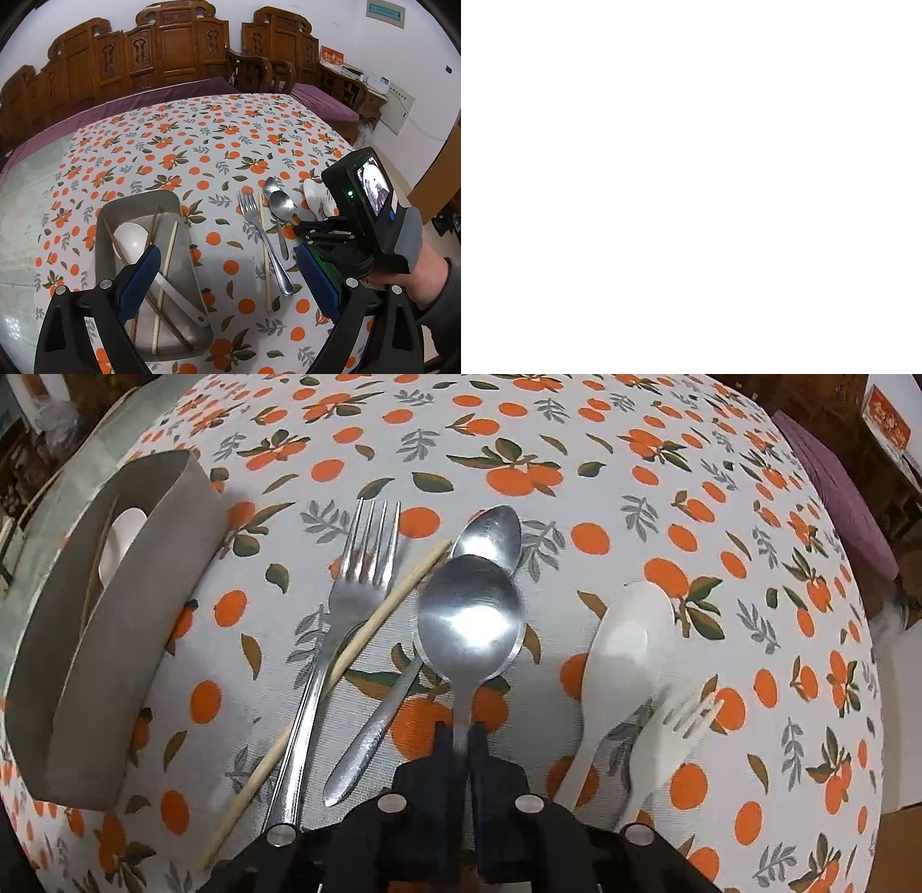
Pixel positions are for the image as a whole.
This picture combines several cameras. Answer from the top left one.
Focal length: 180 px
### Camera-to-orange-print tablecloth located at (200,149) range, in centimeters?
38.2 cm

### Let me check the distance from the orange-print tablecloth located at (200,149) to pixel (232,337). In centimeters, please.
34.9 cm

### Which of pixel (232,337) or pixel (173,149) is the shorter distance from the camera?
Pixel (232,337)

